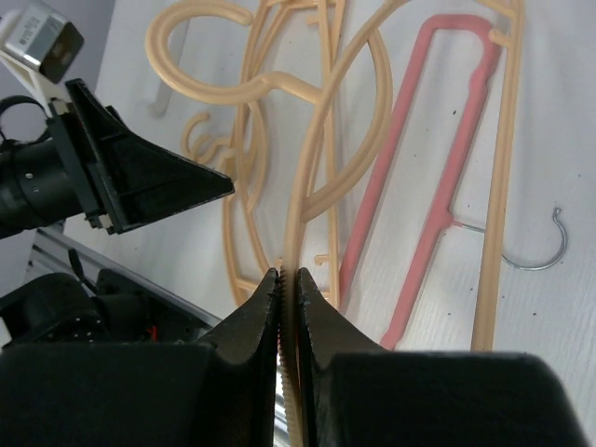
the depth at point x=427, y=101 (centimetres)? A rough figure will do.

32 cm

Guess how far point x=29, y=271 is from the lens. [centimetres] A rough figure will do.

63 cm

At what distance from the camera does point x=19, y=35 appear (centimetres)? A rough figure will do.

23 cm

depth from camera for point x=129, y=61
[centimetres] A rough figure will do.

53 cm

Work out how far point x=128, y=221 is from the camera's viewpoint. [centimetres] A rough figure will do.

24 cm

